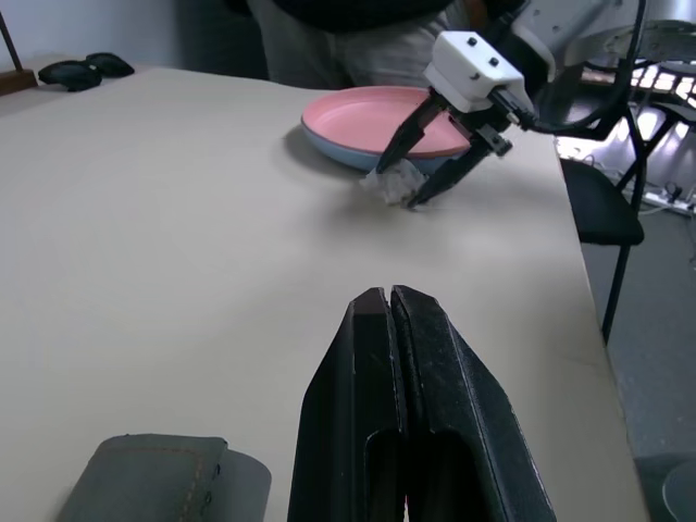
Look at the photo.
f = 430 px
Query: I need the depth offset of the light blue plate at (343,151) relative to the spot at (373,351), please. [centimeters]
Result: 31.6
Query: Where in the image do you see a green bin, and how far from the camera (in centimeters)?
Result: Not in this picture
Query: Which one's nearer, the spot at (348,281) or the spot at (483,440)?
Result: spot at (483,440)
